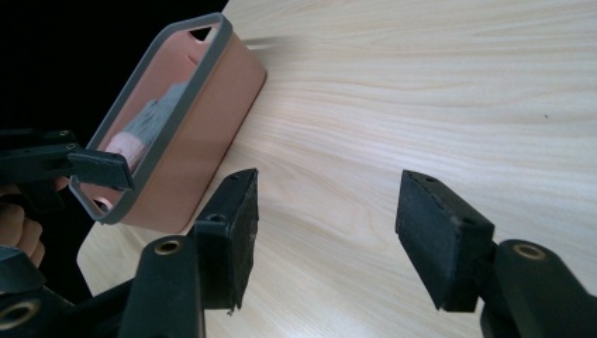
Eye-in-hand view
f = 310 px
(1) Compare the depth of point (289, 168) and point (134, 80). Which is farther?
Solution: point (134, 80)
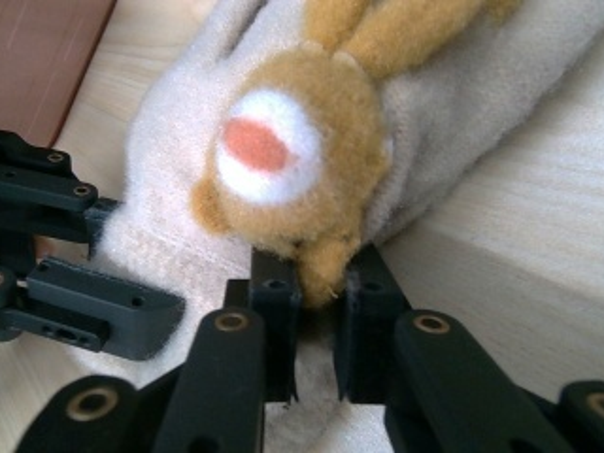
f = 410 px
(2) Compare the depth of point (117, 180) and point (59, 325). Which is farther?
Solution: point (117, 180)
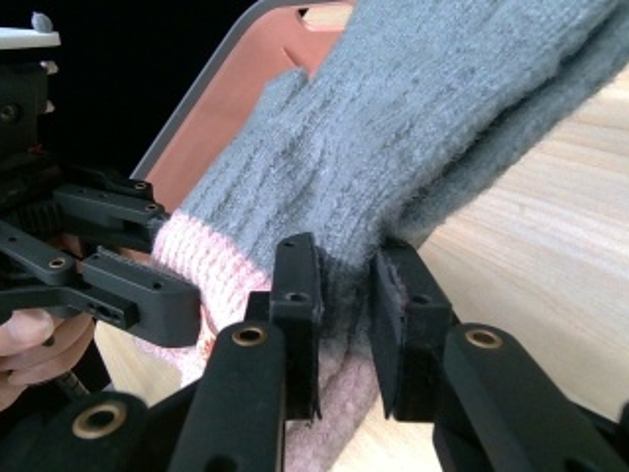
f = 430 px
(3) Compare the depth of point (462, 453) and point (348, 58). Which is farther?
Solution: point (348, 58)
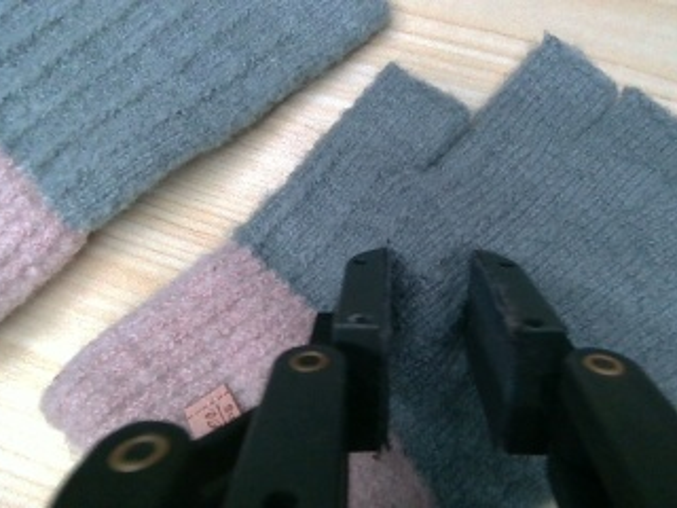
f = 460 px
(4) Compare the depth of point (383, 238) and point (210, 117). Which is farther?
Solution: point (210, 117)
